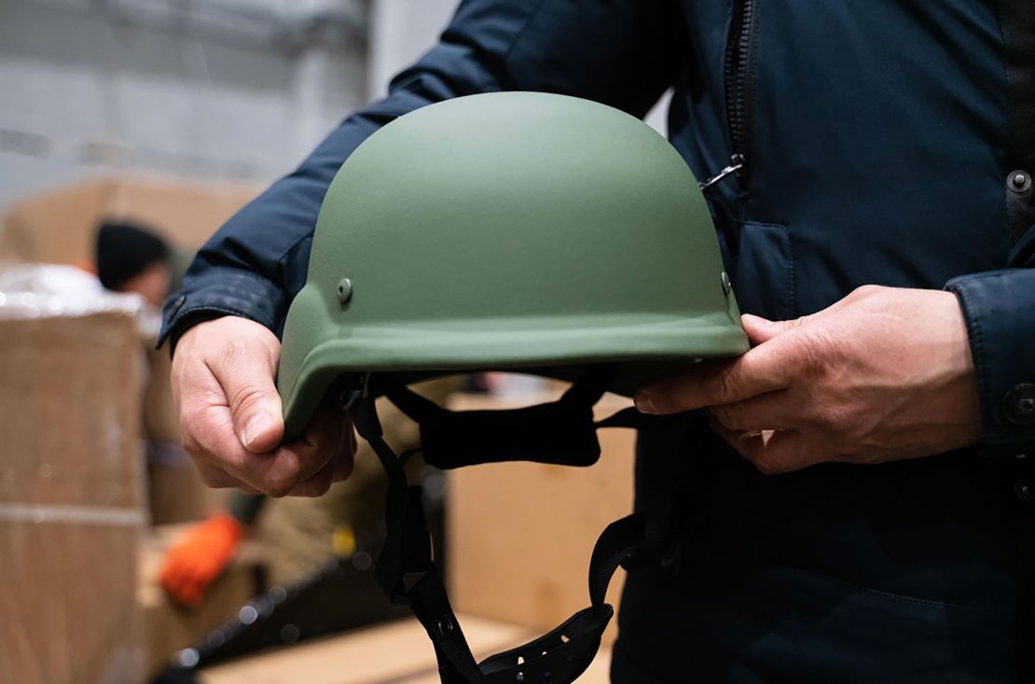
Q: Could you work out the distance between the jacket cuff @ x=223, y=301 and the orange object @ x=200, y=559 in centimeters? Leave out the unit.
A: 109.5
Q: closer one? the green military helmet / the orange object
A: green military helmet
